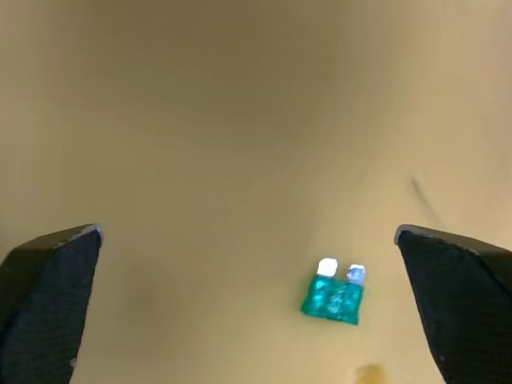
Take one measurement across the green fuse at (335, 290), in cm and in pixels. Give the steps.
Actual size ~ 1.6 cm
Endpoints: (308, 285), (362, 295)
Size in pixels = sqrt((362 - 308)**2 + (295 - 285)**2) = 55 px
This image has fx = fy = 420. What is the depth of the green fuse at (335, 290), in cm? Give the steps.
Distance from the camera = focal length * actual size / size in pixels = 420 * 1.6 / 55 = 12.2 cm
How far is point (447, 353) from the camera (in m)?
0.079
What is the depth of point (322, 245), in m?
0.118
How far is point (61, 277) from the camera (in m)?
0.075
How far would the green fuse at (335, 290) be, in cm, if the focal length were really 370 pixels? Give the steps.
Distance from the camera = focal length * actual size / size in pixels = 370 * 1.6 / 55 = 10.8 cm
